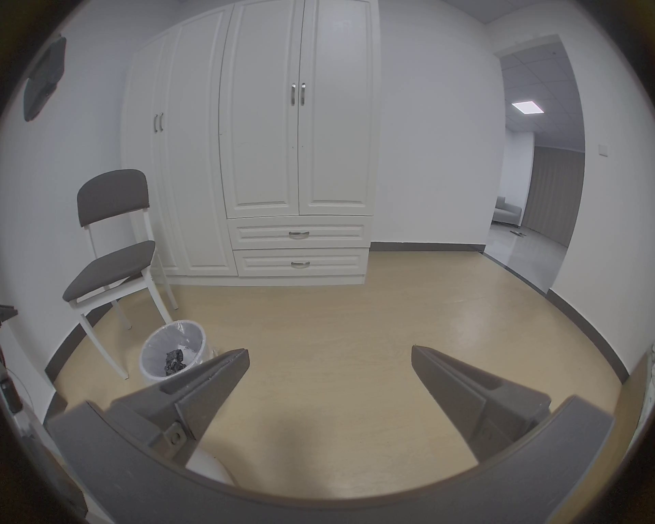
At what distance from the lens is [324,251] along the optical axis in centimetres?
100.2

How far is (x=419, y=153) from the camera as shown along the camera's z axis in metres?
1.246

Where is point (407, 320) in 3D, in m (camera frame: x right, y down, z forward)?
(0.408, 0.300, 0.839)

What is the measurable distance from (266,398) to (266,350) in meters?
0.211

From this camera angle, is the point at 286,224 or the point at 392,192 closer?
the point at 286,224

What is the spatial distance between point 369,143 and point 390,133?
2.183ft

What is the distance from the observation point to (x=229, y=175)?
0.773m

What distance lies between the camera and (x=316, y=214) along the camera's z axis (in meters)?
0.901

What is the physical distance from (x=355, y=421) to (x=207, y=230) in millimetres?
1127

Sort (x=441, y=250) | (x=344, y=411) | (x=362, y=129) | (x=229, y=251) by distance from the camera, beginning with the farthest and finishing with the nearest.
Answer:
(x=441, y=250), (x=229, y=251), (x=362, y=129), (x=344, y=411)

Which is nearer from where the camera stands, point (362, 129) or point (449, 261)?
point (362, 129)

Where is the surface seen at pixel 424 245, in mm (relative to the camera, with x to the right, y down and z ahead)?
(978, -170, 1652)

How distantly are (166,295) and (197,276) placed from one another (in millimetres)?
267

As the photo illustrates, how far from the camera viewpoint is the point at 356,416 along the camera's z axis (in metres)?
0.447

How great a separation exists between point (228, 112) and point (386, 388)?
136.6 cm

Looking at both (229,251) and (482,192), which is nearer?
(229,251)

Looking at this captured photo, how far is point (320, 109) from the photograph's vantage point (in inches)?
26.42

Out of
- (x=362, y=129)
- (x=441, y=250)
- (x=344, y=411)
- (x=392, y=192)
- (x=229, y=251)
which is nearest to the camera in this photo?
(x=344, y=411)

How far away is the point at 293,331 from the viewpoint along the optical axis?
0.776 metres

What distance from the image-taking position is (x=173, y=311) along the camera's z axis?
811 mm

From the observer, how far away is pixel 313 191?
33.50 inches

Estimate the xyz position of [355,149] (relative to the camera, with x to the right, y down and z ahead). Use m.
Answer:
(0.138, -0.547, 0.771)

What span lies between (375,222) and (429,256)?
25.48 inches
